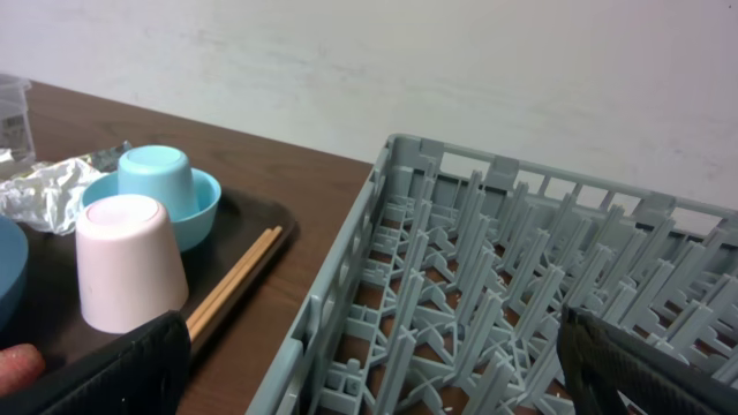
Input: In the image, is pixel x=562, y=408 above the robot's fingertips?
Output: No.
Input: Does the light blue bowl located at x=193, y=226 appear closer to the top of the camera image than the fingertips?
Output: Yes.
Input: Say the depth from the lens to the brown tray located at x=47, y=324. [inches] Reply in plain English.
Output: It's about 10.6 in away.
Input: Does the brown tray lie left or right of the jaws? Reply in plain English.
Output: Left, no doubt.
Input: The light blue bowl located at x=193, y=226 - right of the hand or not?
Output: no
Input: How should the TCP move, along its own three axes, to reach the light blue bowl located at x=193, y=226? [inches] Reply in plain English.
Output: Move 6.2 in left, 3.4 in down and 8.9 in forward.
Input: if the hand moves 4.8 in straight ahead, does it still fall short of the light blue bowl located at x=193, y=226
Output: yes
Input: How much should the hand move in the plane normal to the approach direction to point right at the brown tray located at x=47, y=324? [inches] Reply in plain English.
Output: Aligning the claw with the brown tray located at x=47, y=324 in the gripper's frame takes 9.1 in left and 4.7 in down.
